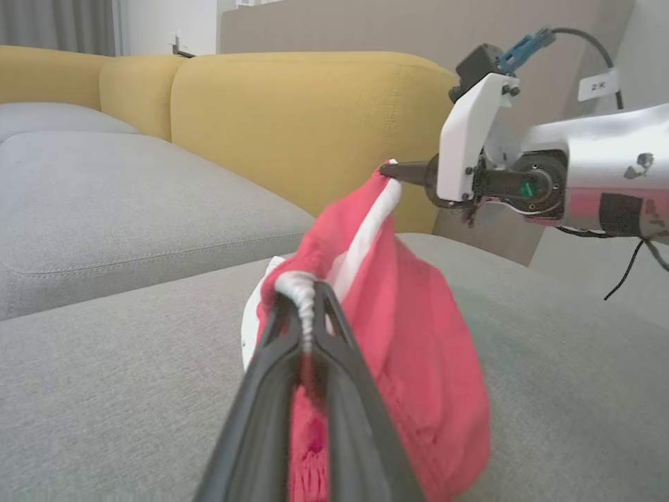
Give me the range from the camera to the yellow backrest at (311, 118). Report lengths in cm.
About 79.1cm from the camera.
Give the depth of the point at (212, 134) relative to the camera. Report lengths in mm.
It's 1126mm away.
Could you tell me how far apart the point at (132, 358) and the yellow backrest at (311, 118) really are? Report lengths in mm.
689mm or so.
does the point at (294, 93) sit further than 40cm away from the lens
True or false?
true
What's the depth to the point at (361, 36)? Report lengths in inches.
41.2in from the camera.
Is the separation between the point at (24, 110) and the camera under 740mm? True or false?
false
